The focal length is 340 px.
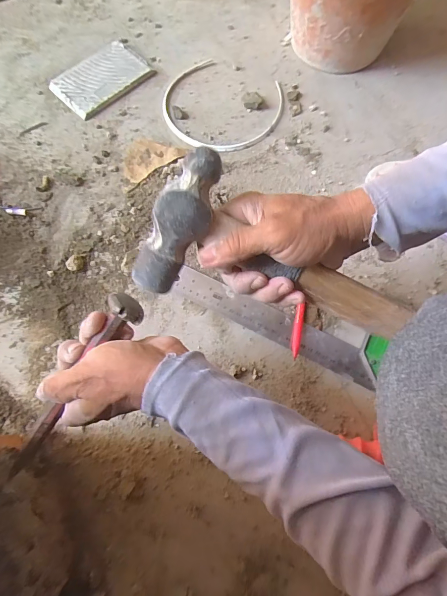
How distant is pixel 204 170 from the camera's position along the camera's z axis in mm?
234

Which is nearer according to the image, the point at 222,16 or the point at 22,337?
the point at 22,337

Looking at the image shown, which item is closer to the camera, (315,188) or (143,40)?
(315,188)

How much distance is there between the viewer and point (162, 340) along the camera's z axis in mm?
273

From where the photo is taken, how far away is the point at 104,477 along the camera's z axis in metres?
0.397

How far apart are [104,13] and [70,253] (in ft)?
1.535

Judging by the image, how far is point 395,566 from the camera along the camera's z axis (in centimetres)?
19.1

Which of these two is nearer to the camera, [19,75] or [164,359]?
[164,359]

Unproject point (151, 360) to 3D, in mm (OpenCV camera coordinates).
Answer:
(-51, 44, 246)

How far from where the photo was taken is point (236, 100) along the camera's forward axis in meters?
0.569

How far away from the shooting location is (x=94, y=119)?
1.801ft

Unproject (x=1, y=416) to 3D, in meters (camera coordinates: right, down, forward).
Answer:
(-0.262, 0.139, 0.406)

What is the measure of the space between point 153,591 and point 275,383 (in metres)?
0.251

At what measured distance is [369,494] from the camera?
0.696 ft

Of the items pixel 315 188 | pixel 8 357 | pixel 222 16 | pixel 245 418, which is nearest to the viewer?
pixel 245 418

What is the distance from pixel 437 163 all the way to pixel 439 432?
8.68 inches

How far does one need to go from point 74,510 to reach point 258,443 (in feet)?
0.889

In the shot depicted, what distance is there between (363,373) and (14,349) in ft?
1.440

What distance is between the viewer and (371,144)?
0.547m

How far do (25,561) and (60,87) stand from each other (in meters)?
0.626

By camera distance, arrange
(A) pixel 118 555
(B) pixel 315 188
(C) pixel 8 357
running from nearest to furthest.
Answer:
(A) pixel 118 555
(C) pixel 8 357
(B) pixel 315 188

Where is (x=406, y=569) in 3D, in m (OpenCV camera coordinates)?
(0.100, 0.148, 0.188)

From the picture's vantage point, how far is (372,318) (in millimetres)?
304
